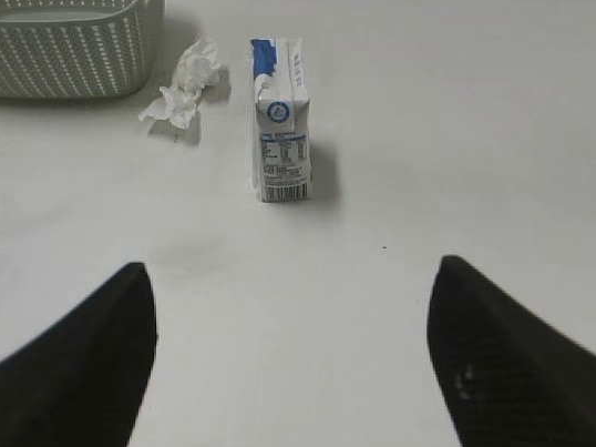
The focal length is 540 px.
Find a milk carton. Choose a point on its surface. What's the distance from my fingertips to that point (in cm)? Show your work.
Where the fingertips would meet: at (295, 304), depth ≈ 12.1 cm
Milk carton: at (279, 93), depth ≈ 30.6 cm
Ahead = object depth − fingertip depth = 30.6 − 12.1 = 18.5 cm
Right of the fingertips ≈ -1.0 cm
Down from the fingertips ≈ -8.0 cm
Distance = √(ahead² + right² + down²) = √(18.5² + (-1.0)² + (-8.0)²) = 20.2 cm
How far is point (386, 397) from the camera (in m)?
0.299
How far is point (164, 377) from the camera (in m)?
0.304
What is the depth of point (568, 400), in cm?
6.9
